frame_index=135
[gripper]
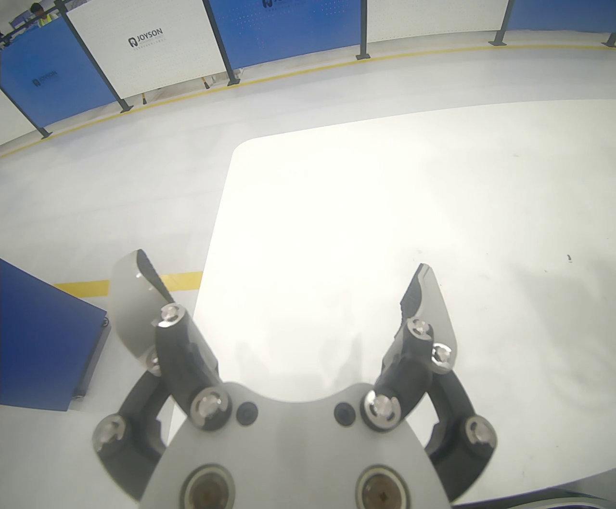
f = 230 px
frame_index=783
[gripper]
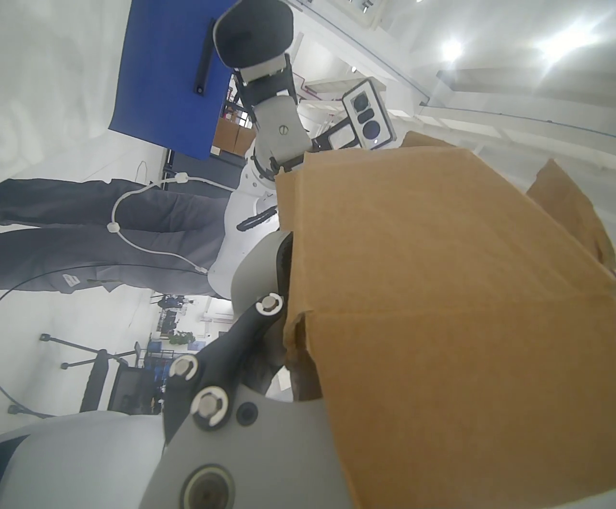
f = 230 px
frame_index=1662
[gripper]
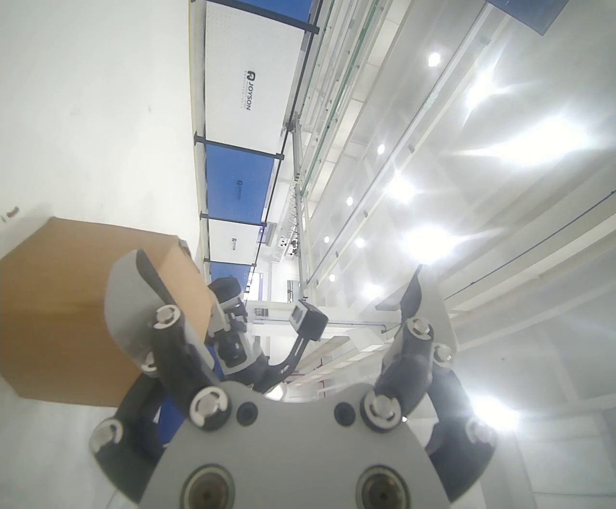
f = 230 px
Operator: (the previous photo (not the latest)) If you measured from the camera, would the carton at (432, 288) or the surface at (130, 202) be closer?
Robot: the carton at (432, 288)
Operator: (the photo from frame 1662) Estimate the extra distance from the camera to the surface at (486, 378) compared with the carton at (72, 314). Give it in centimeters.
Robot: approx. 451.1 cm
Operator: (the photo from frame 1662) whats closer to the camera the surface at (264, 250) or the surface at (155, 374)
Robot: the surface at (155, 374)
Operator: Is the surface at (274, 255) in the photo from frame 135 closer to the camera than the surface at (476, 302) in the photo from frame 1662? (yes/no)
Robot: yes
